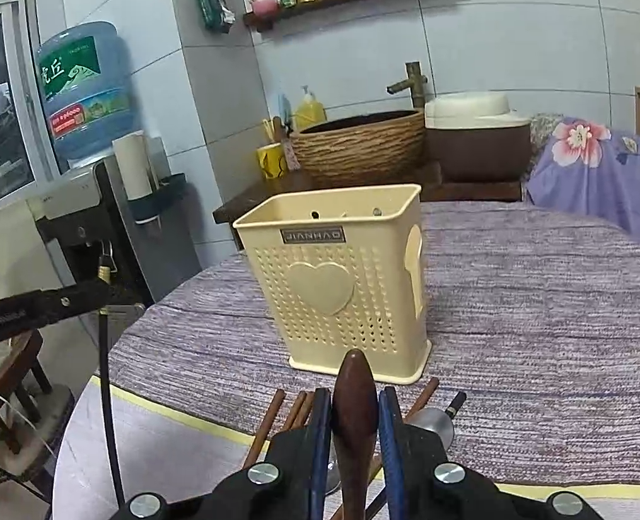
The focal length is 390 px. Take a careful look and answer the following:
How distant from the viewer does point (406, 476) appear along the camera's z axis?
0.07 meters

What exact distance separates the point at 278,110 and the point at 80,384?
1166 mm

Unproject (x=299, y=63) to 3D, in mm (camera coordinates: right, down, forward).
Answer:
(-84, -687, 1232)

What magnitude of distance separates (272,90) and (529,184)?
3.124 ft

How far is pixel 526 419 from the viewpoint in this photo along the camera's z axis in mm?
245

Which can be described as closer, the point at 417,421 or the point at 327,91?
the point at 417,421

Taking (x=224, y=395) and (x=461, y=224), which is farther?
(x=461, y=224)

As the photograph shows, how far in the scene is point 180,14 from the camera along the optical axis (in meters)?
0.89

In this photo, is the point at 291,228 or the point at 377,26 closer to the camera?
the point at 291,228

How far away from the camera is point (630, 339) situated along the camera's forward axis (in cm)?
27.1

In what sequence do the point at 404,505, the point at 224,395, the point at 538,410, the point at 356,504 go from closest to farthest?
the point at 404,505, the point at 356,504, the point at 538,410, the point at 224,395

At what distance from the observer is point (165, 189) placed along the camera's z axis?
3.175 feet

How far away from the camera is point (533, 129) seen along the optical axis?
33.64 inches

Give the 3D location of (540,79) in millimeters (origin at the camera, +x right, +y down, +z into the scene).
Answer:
(675, -593, 988)

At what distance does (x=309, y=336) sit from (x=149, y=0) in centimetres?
110.2

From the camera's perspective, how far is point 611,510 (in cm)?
15.1

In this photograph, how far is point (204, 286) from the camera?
0.59 m

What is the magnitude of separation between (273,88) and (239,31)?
0.25 m

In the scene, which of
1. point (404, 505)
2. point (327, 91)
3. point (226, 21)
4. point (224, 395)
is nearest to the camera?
point (404, 505)

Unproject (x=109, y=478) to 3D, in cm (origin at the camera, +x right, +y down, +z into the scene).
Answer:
(-20.3, 19.4, 28.1)

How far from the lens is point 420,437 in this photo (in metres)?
0.09

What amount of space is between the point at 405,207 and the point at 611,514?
0.25 meters

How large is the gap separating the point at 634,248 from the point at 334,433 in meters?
0.50
